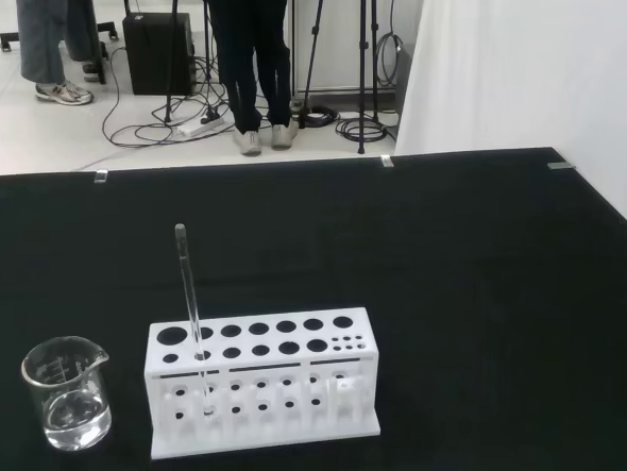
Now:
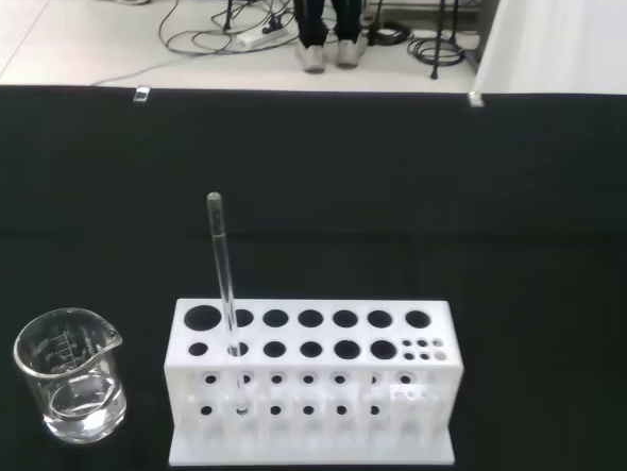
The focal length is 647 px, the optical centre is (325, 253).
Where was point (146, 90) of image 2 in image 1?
[105, 172]
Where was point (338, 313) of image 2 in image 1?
[280, 323]
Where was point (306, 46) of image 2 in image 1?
[242, 132]
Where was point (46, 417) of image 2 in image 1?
[46, 429]
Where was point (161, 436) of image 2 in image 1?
[142, 440]
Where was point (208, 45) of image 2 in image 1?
[151, 137]
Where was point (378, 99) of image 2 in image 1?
[305, 166]
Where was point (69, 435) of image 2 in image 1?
[65, 443]
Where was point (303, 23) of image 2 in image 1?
[238, 112]
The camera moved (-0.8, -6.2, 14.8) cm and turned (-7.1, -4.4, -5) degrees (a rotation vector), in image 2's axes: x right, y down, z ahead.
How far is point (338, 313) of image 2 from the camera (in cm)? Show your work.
Match in image 1: (280, 323)
Lens distortion: small
Corrected for the turn = (280, 323) rotated by (7.1, 4.4, 5) degrees = (327, 241)
Shift in y = 241 - 313 = -72 px
Pixels from centre = 241 - 253 = -12 px
Depth = (focal length * move down - pixels from centre * move ahead) / shift = (647 * (-6.2) - (-12) * 14.8) / (-72) = (-4011.4 - (-177.6)) / (-72) = -3833.8 / (-72) = 53.2 cm
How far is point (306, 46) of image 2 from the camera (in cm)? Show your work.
Match in image 1: (242, 132)
Lens distortion: small
Corrected for the turn = (242, 132) rotated by (7.1, 4.4, 5) degrees = (305, 43)
Shift in y = 43 - 46 = -3 px, too small to triangulate
Depth: about 265.7 cm
